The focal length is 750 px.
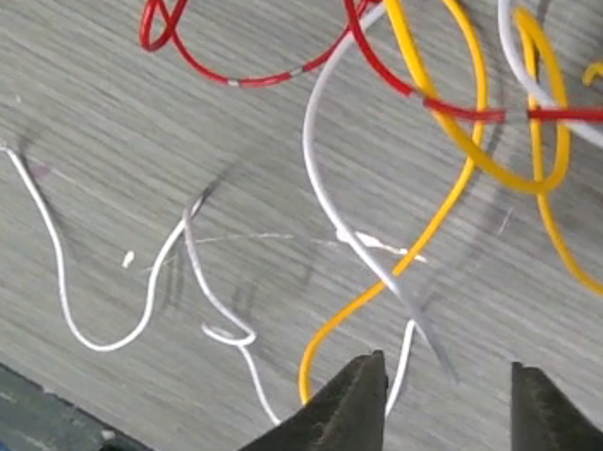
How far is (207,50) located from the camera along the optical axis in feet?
0.63

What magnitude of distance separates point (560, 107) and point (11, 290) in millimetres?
215

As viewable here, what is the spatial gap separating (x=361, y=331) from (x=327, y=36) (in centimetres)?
8.6

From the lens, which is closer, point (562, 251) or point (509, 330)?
point (562, 251)

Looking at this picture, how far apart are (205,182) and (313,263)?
0.04 metres

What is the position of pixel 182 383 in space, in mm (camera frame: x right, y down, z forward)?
(-41, 56, 273)

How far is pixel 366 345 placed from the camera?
0.22 metres

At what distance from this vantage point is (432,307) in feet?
0.65

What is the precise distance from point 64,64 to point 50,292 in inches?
3.72

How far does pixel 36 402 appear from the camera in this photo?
32.8 cm

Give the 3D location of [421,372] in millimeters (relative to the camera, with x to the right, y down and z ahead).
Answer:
(35, 43, 214)

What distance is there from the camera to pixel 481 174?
170 millimetres

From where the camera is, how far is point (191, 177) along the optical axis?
217 mm

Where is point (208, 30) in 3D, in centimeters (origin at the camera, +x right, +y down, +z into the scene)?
(-2.0, -4.6, 18.8)

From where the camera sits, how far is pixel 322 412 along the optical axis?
0.365 feet

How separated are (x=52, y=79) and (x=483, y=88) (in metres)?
0.12

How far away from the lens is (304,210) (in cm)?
20.3

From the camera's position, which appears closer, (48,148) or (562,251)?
(562,251)

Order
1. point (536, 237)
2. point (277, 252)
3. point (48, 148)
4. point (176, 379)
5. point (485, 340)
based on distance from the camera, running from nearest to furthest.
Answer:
point (536, 237) → point (485, 340) → point (277, 252) → point (48, 148) → point (176, 379)

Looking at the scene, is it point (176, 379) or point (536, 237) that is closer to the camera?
point (536, 237)

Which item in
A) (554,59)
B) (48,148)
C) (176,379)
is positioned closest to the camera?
(554,59)

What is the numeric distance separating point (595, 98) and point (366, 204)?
0.07 meters

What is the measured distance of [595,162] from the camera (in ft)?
0.51
